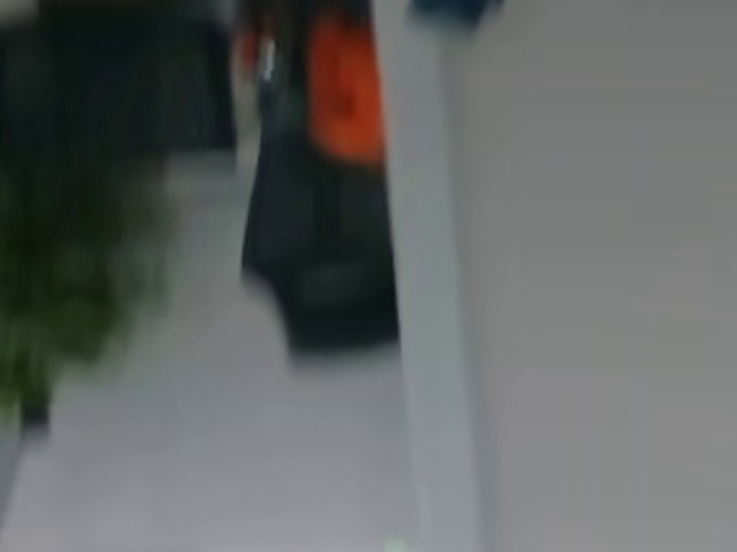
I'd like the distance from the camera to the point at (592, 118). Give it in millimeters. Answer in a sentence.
The depth of the point at (592, 118) is 1495 mm.
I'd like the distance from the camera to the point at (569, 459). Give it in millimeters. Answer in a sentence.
The depth of the point at (569, 459) is 1554 mm.
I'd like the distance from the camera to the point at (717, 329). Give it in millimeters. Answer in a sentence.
The depth of the point at (717, 329) is 1475 mm.
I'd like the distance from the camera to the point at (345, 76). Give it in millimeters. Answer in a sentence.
The depth of the point at (345, 76) is 3219 mm.
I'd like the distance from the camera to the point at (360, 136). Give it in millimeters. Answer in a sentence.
The depth of the point at (360, 136) is 3316 mm.
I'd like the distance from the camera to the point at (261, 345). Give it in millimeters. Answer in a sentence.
The depth of the point at (261, 345) is 4492 mm.
